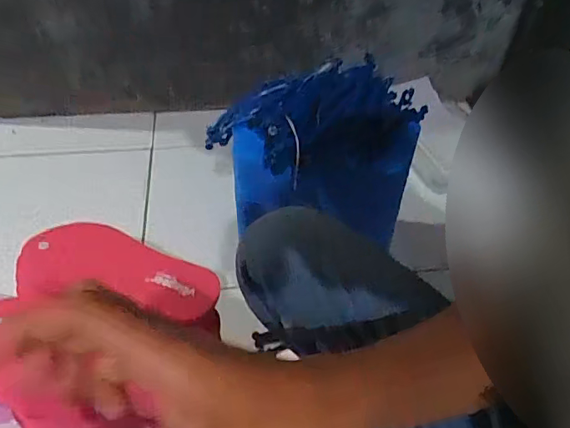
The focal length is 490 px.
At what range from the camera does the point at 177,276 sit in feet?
1.922

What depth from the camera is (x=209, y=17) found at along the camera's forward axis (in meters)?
1.098

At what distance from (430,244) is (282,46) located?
61.9cm

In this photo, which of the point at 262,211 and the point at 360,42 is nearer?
the point at 262,211

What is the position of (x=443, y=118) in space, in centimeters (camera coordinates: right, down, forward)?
(37.2, -22.5, 115.7)

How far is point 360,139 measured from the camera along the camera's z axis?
67.8 cm

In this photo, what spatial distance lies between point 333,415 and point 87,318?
0.384 feet

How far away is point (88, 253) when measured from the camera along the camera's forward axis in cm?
60.2

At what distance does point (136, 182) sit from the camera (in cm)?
112.8

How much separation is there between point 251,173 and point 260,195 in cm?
3.6

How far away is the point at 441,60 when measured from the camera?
3.634 ft

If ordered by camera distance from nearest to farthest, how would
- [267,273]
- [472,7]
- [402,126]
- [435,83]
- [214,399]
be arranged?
[214,399] → [267,273] → [402,126] → [472,7] → [435,83]

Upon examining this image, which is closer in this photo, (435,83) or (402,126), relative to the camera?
(402,126)

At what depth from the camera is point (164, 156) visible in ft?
3.566

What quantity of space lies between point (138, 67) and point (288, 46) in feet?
1.197

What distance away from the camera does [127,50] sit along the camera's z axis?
110.8 cm

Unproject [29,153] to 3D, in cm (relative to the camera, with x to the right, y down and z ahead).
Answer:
(-54.3, -13.0, 104.5)

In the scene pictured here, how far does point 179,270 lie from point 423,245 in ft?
1.700

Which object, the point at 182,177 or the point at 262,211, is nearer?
the point at 262,211

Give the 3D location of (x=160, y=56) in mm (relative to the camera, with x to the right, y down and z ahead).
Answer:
(-298, -378, 1173)

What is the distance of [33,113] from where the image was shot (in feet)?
3.646

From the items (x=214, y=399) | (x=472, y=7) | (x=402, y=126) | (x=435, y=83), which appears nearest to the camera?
(x=214, y=399)

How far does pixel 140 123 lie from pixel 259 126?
0.586 meters
